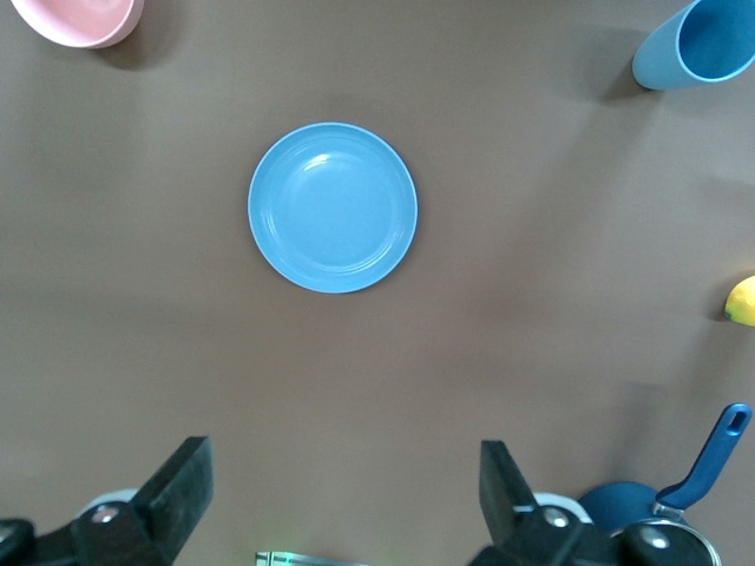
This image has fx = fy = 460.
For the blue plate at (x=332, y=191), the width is 7.8 inches.
